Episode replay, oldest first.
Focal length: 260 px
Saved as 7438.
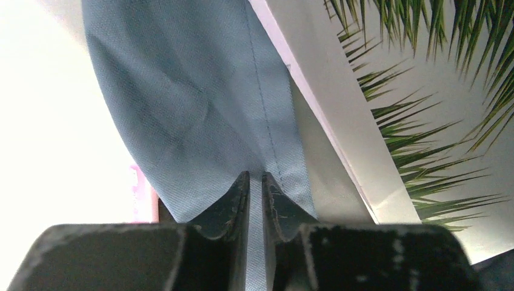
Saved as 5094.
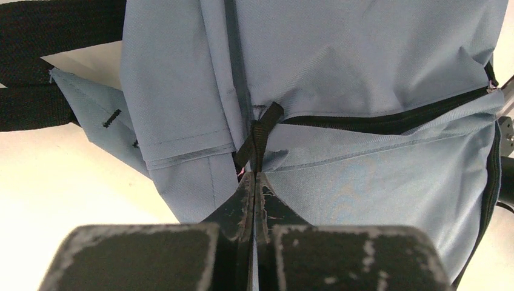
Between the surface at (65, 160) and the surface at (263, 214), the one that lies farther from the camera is the surface at (65, 160).
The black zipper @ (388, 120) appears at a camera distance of 197 mm.
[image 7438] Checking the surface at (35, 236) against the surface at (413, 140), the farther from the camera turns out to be the surface at (35, 236).
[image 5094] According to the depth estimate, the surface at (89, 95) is 171 mm from the camera.
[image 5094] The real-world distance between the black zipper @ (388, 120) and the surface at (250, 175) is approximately 123 mm.
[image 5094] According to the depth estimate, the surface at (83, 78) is 175 mm from the camera.
